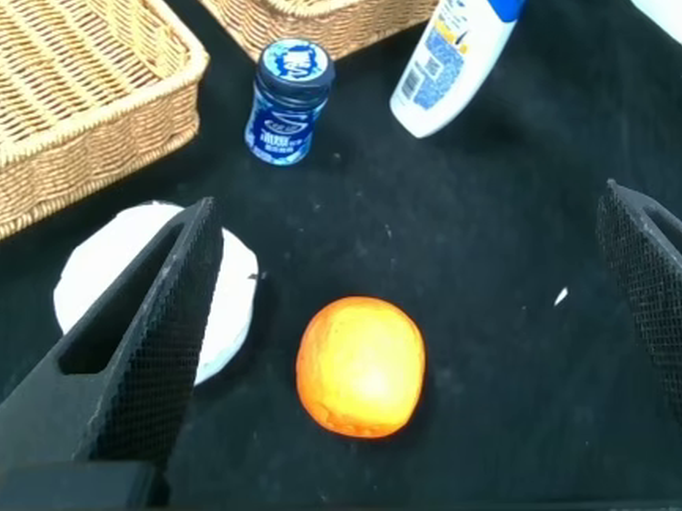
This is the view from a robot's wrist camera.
> For my lab report, what is the width of the orange (cm)? Reply in plain English.
My estimate is 7 centimetres.
> Which has the larger distance to the camera, the blue can or the orange? Reply in plain English.
The blue can is deeper.
> Let's figure out how wide the blue can is. Report lengths in cm. Reply in plain English.
Close to 4 centimetres.
> Give me the longest visible dimension of the blue can. Report lengths in cm. Reply in plain English.
It's 9 centimetres long.
